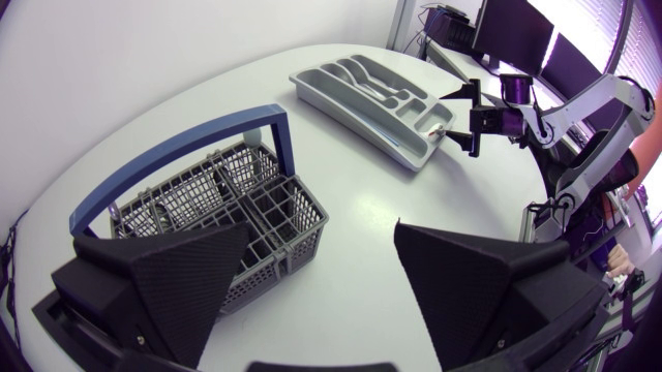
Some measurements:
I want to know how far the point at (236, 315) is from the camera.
246 millimetres

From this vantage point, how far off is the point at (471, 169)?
465 millimetres

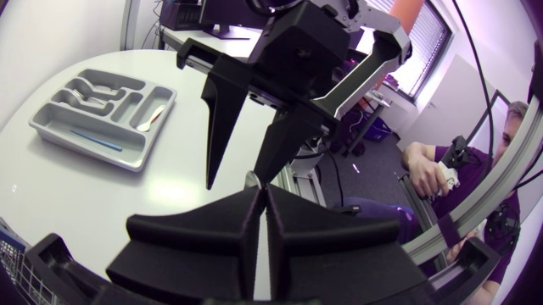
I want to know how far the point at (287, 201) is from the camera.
75 millimetres

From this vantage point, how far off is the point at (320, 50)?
108 millimetres

